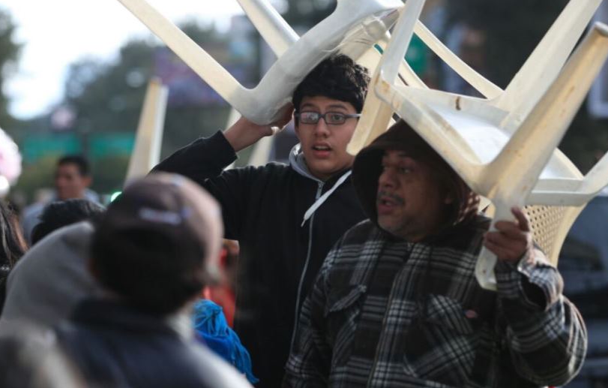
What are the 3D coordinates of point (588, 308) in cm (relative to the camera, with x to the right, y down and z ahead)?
(161, 65, 769)

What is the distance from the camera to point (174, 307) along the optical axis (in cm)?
232

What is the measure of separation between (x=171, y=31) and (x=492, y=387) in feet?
4.55

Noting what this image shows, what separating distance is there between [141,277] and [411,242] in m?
1.37

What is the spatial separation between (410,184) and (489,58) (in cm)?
3090

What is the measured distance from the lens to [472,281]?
3.39 meters

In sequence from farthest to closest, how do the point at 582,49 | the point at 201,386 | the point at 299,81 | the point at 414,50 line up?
the point at 414,50 → the point at 299,81 → the point at 582,49 → the point at 201,386

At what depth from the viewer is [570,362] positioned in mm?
3233

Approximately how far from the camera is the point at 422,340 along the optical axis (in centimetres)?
338

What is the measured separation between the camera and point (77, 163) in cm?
1030

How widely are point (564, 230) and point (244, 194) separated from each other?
1154 mm

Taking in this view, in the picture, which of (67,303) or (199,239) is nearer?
(199,239)

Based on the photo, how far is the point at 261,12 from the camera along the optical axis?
152 inches

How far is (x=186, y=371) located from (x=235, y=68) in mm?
75042

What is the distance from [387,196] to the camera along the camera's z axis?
353 centimetres

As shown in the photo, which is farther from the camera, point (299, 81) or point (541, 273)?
point (299, 81)

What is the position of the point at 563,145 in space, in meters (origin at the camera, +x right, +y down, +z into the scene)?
(5.98, -1.12, 31.26)

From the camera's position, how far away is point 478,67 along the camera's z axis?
112 feet

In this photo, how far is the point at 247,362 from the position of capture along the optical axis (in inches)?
161

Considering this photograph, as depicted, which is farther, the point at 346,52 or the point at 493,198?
the point at 346,52

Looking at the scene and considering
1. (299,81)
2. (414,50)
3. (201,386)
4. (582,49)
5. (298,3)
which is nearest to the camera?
(201,386)

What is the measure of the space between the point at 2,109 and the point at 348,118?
43.8 meters

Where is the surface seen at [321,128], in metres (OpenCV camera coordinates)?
(0.05, -0.20, 4.17)
